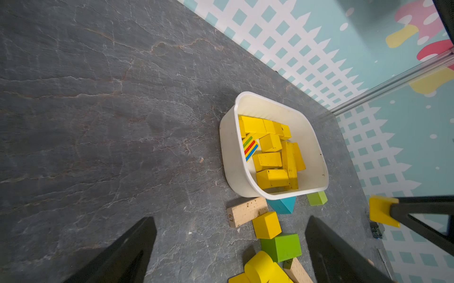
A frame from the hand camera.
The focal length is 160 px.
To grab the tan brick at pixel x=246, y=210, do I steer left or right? right
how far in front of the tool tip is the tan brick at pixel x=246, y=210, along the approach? 4.1 inches
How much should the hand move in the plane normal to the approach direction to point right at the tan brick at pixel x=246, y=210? right 1.0 inches, down 4.4 inches
